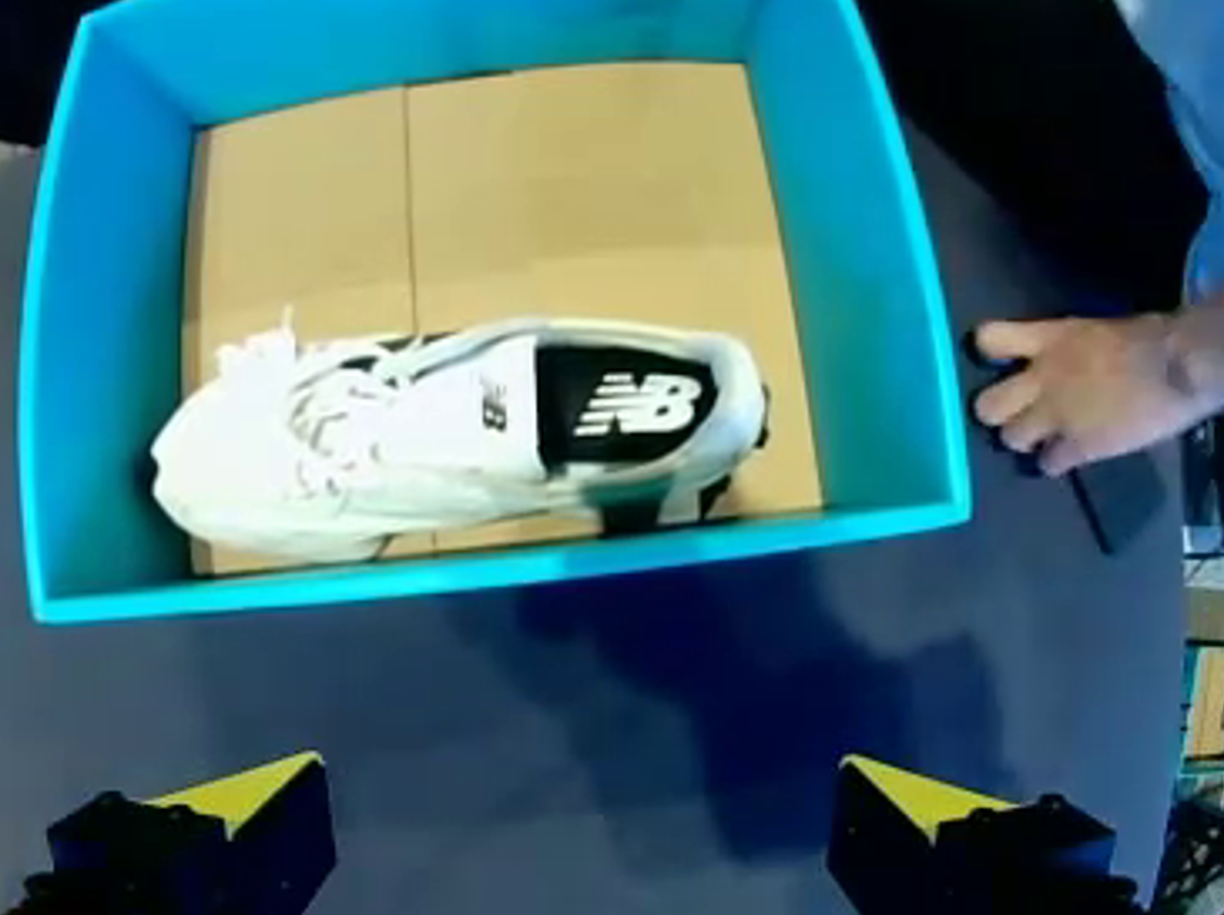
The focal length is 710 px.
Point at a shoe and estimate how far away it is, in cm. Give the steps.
Pixel: (323, 450)
Edges: (458, 334), (460, 525)
Apparent size = sqrt((460 - 458)^2 + (525 - 334)^2) = 191 px
Actual size ≈ 7.8 cm
Distance = focal length * actual size / apparent size = 710 * 7.8 / 191 = 29.0 cm
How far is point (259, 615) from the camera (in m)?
0.361
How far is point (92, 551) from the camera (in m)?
0.260
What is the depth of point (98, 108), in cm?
24.7
